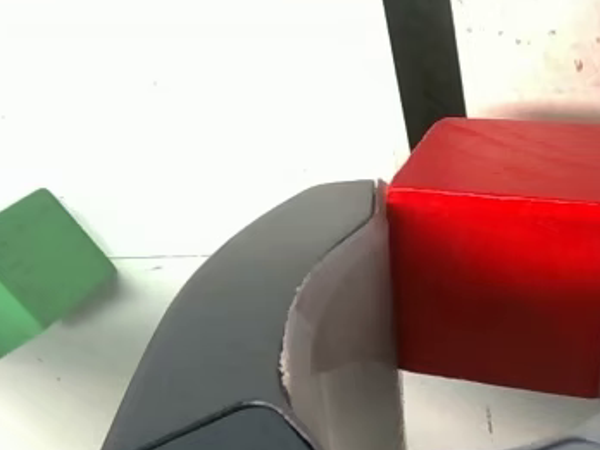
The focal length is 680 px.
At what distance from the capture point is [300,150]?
210mm

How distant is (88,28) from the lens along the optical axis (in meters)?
0.218

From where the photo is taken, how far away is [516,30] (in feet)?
0.555

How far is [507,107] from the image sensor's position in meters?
0.179

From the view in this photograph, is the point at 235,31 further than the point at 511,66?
Yes

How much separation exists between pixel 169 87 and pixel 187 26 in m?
0.021

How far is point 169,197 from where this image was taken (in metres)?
0.238

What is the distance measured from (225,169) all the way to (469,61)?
8.7 centimetres

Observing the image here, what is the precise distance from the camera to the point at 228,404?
0.075m

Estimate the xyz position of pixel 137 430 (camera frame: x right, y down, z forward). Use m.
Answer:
(-0.018, 0.022, 0.075)

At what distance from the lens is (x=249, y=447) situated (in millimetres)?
70

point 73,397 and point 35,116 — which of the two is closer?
point 35,116

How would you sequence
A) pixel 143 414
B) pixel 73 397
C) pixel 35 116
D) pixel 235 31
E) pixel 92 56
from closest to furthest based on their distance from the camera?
pixel 143 414, pixel 235 31, pixel 92 56, pixel 35 116, pixel 73 397

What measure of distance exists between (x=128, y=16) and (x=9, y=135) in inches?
2.82

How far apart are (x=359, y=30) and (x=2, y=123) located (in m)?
0.136

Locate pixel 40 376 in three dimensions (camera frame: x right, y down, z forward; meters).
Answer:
(-0.115, 0.068, 0.316)

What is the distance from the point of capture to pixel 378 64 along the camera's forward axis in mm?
188

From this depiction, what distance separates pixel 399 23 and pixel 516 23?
31mm

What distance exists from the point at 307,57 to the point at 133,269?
0.369 ft

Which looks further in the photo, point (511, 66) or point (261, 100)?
point (261, 100)

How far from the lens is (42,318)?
233 mm

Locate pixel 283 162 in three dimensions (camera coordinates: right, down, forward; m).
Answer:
(-0.004, -0.019, 0.215)

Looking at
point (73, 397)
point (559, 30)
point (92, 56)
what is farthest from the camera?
point (73, 397)
